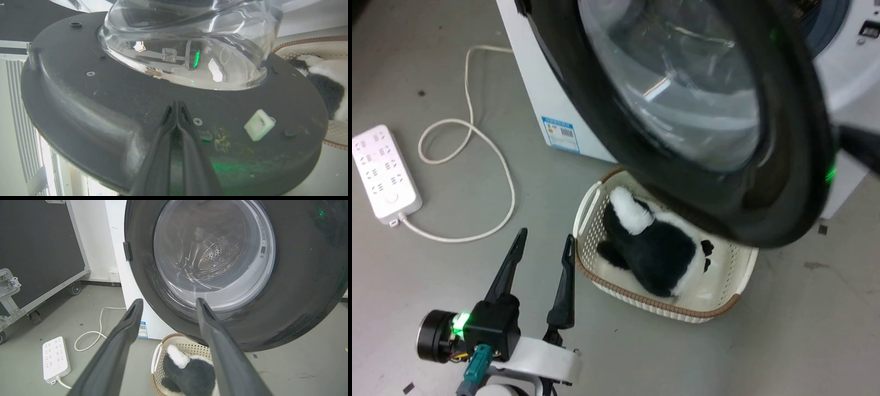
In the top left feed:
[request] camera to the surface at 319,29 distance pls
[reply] 13.9 inches.
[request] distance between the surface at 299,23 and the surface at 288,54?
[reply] 3.5 inches.
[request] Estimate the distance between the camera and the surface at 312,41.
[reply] 12.9 inches.
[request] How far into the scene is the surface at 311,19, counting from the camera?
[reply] 12.3 inches.
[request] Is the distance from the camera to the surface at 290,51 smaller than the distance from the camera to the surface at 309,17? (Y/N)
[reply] N.
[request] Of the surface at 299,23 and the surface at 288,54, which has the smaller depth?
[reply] The surface at 299,23.
